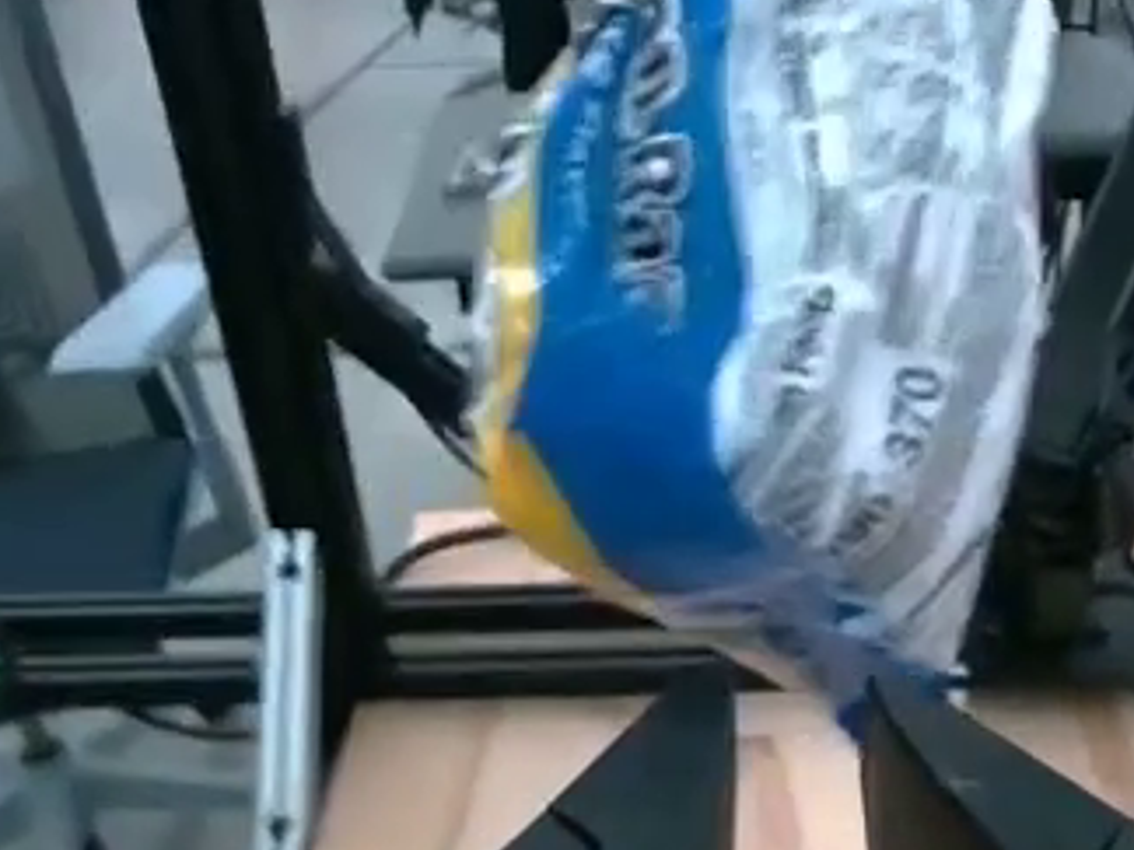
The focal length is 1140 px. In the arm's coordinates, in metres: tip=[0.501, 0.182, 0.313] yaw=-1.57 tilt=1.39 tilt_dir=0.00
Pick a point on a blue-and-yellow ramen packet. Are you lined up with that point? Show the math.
Blue-and-yellow ramen packet: at (761, 313)
Where the gripper would land if lowered straight down: below the image
Offset right in the image ≈ -0.003 m
Offset up in the image ≈ 0.032 m
Image right, in the arm's axes = (cos(yaw), sin(yaw)) = (cos(-1.57), sin(-1.57)) = (0.001, -1.000)
Image up, in the arm's axes = (-sin(yaw), cos(yaw)) = (1.000, 0.001)
Move = offset right × image right + offset up × image up = -0.003 × (0.001, -1.000) + 0.032 × (1.000, 0.001) = (0.032, 0.003) m
Goal = tip + move = (0.501, 0.182) + (0.032, 0.003) = (0.533, 0.185) m
Length of the move = √(0.032² + 0.003²) = 0.032 m
Lined up (within 0.02 m)? 0.032 ≥ 0.02, so no
